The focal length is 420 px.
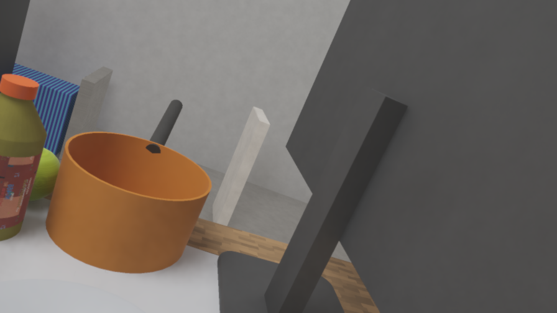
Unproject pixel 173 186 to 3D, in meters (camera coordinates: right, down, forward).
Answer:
(-0.145, 0.042, 0.580)

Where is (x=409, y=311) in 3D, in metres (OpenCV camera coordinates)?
(0.094, 0.110, 0.298)

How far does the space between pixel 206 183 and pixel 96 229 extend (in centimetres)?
14.6

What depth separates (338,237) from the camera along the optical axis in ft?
1.39

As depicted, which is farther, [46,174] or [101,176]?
[101,176]

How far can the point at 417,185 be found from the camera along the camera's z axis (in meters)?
0.34

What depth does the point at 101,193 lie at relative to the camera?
416 millimetres

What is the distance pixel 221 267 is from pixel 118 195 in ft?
0.55

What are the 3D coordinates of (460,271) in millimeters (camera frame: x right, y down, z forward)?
(116, 73, 267)

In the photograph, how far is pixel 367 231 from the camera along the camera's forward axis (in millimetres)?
385

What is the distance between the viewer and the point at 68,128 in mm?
2411

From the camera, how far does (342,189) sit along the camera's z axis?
40.6 centimetres

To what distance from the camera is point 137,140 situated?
564mm

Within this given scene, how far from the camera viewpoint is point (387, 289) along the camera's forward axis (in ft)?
1.08

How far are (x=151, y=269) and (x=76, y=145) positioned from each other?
0.568 feet

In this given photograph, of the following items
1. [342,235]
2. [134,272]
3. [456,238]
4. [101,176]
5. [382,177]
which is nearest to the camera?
[456,238]

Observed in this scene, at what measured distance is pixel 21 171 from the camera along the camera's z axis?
40.0 cm

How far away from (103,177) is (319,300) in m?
0.33

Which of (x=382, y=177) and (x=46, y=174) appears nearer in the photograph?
(x=382, y=177)

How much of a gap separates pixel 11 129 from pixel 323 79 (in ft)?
1.37

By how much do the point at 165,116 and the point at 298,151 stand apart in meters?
0.21

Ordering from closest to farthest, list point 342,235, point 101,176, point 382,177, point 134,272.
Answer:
point 382,177 → point 342,235 → point 134,272 → point 101,176
